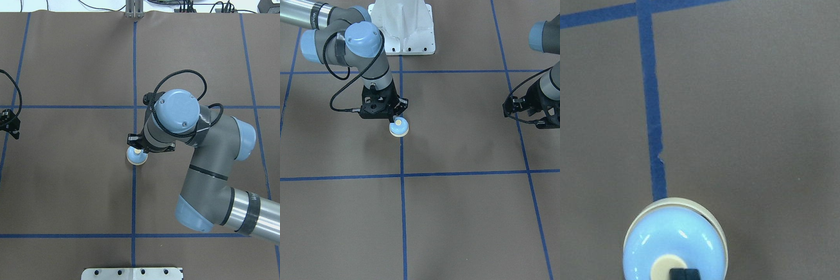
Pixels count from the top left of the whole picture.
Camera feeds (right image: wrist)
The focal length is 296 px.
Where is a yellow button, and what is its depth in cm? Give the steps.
Position in the image: (664, 266)
Endpoints: (651, 267), (687, 267)
Apparent size = 687 - 651 = 36 px
Actual size ≈ 1.8 cm
Depth = focal length · actual size / apparent size = 296 · 1.8 / 36 = 14.8 cm
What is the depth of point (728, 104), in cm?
19.7
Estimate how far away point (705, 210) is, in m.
0.190
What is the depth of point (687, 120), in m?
0.201
